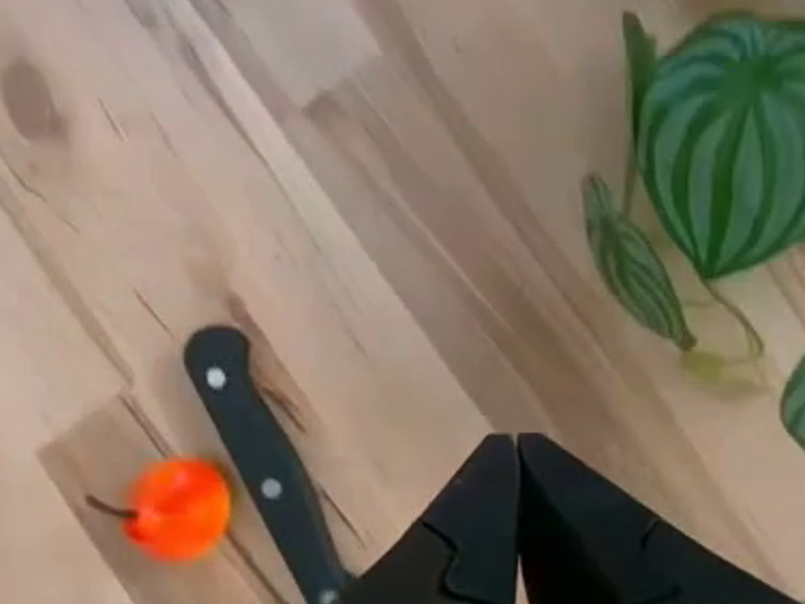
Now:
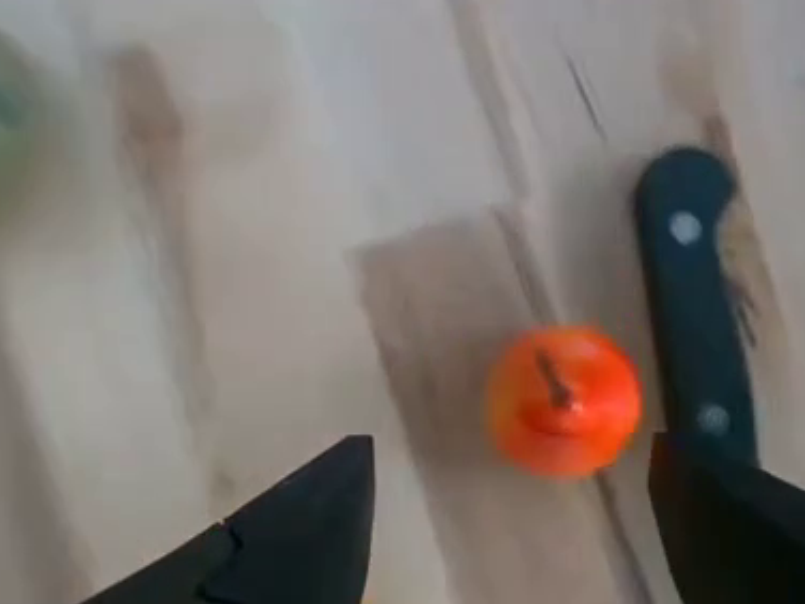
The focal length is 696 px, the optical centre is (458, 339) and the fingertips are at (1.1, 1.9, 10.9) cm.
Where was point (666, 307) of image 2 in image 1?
[223, 429]
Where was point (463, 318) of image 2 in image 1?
[119, 471]
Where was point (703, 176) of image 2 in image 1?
[223, 341]
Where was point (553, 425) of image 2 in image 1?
[142, 534]
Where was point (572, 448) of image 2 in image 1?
[168, 544]
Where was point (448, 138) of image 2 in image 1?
[75, 360]
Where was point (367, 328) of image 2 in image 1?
[61, 498]
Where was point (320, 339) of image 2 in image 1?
[32, 516]
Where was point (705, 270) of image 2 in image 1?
[238, 400]
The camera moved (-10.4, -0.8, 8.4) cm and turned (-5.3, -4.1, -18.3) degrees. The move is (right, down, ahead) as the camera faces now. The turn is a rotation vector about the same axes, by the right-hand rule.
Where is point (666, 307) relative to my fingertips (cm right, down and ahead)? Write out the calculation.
In image 1: (223, 429)
Lens distortion: small
Without the rotation = (223, 429) rotated by (5.3, 4.1, 18.3) degrees = (271, 296)
Shift in x = 271 - 666 = -395 px
Pixels from centre = 271 - 458 = -187 px
Depth = (focal length × move right - pixels from centre × move ahead) / shift = (696 × (-10.4) - (-187) × 8.4) / (-395) = (-7238.4 - (-1570.8)) / (-395) = -5667.6 / (-395) = 14.3 cm
Right of the camera = (x - centre x) × depth / focal length = (666 - 458) × 14.3 / 696 = 4.3 cm
Down from the camera = (y - centre y) × depth / focal length = (307 - 339) × 14.3 / 696 = -0.7 cm
From the fingertips = (right, down, depth) - fingertips = (4.3, -0.7, 14.3) - (1.1, 1.9, 10.9) = (3.2, -2.6, 3.4) cm
Between the fingers? no
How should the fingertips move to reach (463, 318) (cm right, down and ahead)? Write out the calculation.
In image 1: (119, 471)
Lens distortion: small
Without the rotation = (119, 471) rotated by (5.3, 4.1, 18.3) degrees = (167, 303)
Shift in x = 167 - 463 = -296 px
Pixels from centre = 167 - 458 = -291 px
Depth = (focal length × move right - pixels from centre × move ahead) / shift = (696 × (-10.4) - (-291) × 8.4) / (-296) = (-7238.4 - (-2444.4)) / (-296) = -4794 / (-296) = 16.2 cm
Right of the camera = (x - centre x) × depth / focal length = (463 - 458) × 16.2 / 696 = 0.1 cm
Down from the camera = (y - centre y) × depth / focal length = (318 - 339) × 16.2 / 696 = -0.5 cm
From the fingertips = (right, down, depth) - fingertips = (0.1, -0.5, 16.2) - (1.1, 1.9, 10.9) = (-1.0, -2.4, 5.3) cm
Between the fingers? no
